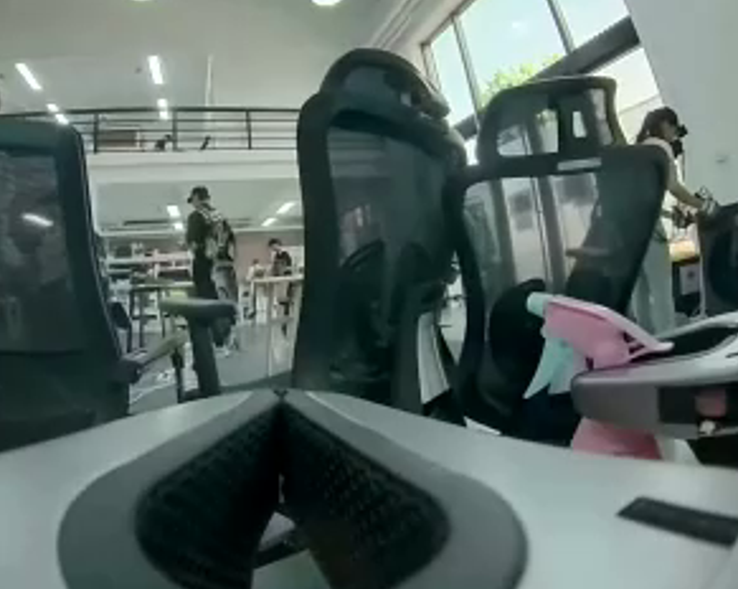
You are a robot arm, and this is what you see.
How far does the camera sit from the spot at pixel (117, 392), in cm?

49.9 cm

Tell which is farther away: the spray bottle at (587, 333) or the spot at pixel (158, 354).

The spot at pixel (158, 354)

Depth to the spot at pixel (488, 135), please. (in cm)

77.1 cm

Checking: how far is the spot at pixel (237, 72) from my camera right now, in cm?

475.7 cm

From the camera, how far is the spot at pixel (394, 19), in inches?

180.6 in

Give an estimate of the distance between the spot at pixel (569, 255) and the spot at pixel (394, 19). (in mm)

5292 mm

